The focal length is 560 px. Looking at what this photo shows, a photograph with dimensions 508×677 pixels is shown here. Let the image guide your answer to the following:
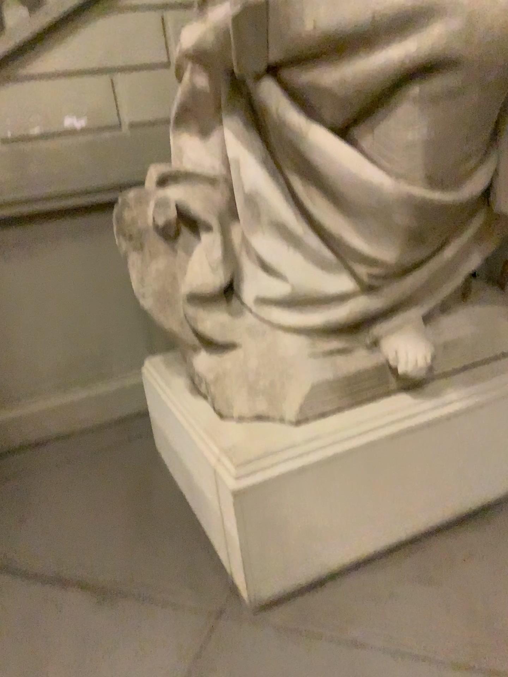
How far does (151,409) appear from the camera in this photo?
8.40 ft

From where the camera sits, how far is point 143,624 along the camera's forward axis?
1.80 m

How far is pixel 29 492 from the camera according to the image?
101 inches

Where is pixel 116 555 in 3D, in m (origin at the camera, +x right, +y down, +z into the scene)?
(-0.51, 0.84, 2.12)

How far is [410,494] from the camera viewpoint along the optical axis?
193 centimetres

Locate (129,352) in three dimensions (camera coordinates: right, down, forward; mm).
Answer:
(-699, 117, 3197)

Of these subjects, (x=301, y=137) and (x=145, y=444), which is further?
(x=145, y=444)

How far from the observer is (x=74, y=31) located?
2.95 meters

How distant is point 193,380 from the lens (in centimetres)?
209

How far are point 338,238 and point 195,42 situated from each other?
2.78 feet

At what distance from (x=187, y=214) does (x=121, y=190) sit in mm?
1182

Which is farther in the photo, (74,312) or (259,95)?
(74,312)

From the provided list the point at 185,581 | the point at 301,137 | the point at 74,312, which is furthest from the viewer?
the point at 74,312

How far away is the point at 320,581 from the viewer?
181 cm

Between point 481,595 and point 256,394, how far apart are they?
3.05ft

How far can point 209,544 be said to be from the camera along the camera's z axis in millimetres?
2104

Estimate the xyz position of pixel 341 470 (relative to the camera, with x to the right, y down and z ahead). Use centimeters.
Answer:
(28, 45, 180)

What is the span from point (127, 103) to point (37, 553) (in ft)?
7.77

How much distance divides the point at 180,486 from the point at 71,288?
1.25m

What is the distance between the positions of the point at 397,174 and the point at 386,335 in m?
0.56

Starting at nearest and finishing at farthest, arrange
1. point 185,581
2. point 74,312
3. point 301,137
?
point 301,137, point 185,581, point 74,312

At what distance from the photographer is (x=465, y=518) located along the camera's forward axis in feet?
6.70

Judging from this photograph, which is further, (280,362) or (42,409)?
(42,409)
